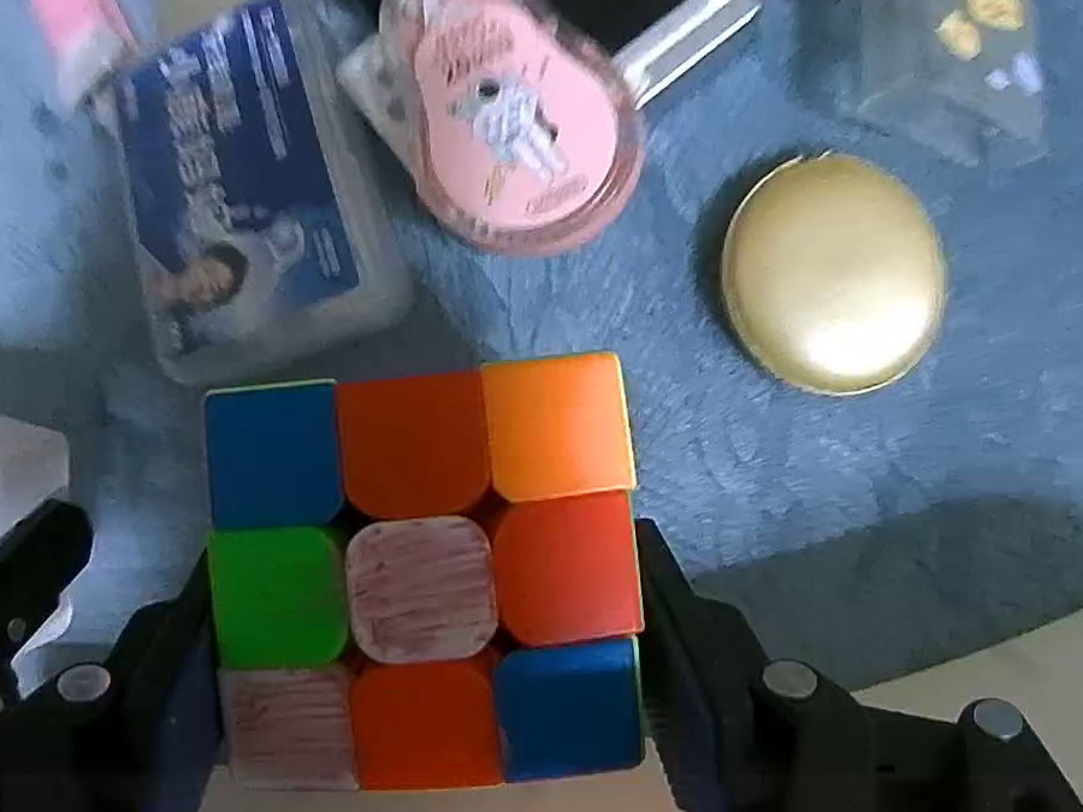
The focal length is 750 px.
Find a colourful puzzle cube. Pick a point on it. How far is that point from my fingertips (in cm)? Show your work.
Where the fingertips would meet: at (446, 547), depth ≈ 12.9 cm
Colourful puzzle cube: at (418, 457), depth ≈ 9.2 cm
Ahead = object depth - fingertip depth = 9.2 - 12.9 = -3.7 cm
Right of the fingertips ≈ -0.4 cm
Down from the fingertips ≈ -2.2 cm
Distance = sqrt(ahead^2 + right^2 + down^2) = sqrt((-3.7)^2 + (-0.4)^2 + (-2.2)^2) = 4.3 cm
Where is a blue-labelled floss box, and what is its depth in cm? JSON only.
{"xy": [249, 193], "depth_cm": 16.3}
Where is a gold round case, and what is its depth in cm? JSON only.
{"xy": [833, 271], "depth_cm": 14.6}
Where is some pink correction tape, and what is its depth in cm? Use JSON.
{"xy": [514, 132], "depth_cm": 14.4}
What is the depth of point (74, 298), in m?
0.21
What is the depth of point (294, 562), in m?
0.09
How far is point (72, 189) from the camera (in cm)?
21.4
